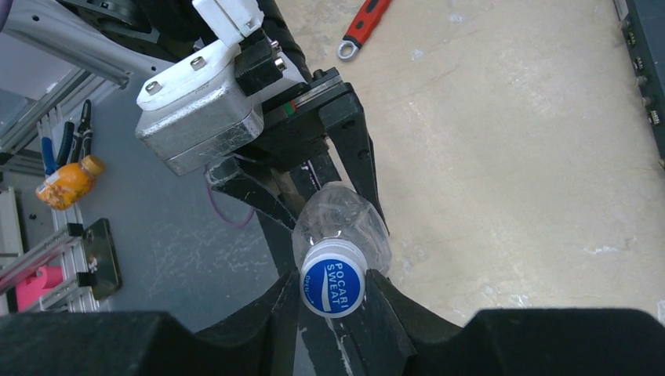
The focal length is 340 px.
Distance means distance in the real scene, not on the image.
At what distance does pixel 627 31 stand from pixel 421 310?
467 mm

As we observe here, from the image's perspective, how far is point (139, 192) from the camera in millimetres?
657

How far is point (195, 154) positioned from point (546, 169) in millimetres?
405

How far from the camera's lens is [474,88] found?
1.465 ft

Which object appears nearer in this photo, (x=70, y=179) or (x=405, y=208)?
(x=405, y=208)

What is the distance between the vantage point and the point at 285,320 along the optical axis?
0.269 feet

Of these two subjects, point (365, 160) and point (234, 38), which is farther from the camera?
point (365, 160)

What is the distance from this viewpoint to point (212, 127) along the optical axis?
0.126m

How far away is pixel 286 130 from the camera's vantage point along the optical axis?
0.188 metres

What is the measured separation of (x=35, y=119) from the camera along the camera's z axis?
35.30 inches

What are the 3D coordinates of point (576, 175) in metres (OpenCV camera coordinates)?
(0.274, -0.019, 0.388)

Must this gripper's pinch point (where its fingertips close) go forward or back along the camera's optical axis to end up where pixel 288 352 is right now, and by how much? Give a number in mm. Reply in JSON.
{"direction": "back", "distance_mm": 65}

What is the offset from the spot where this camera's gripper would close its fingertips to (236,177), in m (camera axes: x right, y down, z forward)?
(-0.053, -0.044, 0.039)

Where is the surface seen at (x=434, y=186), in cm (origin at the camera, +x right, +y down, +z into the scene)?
(12.7, -0.8, 44.9)

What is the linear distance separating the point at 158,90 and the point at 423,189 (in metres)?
0.375

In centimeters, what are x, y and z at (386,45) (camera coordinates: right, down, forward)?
(7.1, -21.8, 50.5)

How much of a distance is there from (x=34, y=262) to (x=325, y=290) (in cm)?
88.7

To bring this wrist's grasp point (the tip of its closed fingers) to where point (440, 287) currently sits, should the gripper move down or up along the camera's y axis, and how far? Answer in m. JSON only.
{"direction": "down", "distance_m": 0.084}

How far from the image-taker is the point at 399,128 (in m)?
0.479

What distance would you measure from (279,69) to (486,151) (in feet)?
1.210

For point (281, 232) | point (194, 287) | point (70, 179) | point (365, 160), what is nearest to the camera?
point (365, 160)

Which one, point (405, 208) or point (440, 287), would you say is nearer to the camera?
point (440, 287)

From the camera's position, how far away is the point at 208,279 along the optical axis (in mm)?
563

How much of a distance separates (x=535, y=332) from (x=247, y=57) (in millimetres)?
122

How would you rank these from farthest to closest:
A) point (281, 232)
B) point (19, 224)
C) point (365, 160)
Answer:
point (19, 224) → point (281, 232) → point (365, 160)

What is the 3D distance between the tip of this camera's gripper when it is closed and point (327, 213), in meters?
0.056

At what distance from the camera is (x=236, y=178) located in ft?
0.610
